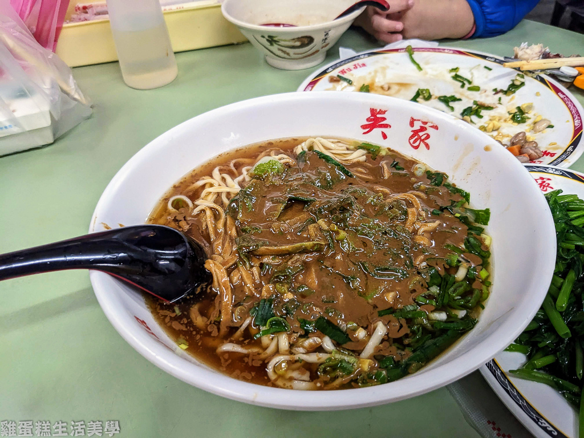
what depth is the bowl of beef noodle soup at (332,250) at
[mm] No need to be exact.
171
Estimate the real-world distance between the leafy green vegetable at (334,163) and the bowl of beef noodle soup at (332,250). [mm] No need to be exact.
58
I want to know how far the leafy green vegetable at (334,163) is from the camera. [mm] No need to be exact.
212
Point (349,341): more than 80 mm from the lens or not? Return a boolean.
true
How far is point (145,16) from where the picture was taken? [mm] No need to be exact.
276
Seen from the camera, which is farther off, point (28,45) or point (164,211)?
point (28,45)
Next, the distance between point (164,211) and point (349,341). [mm] No need to be exact.
109
I need the actual distance from point (28,45) to point (145,16), not the on-screen one. [mm] No need to be exact.
74
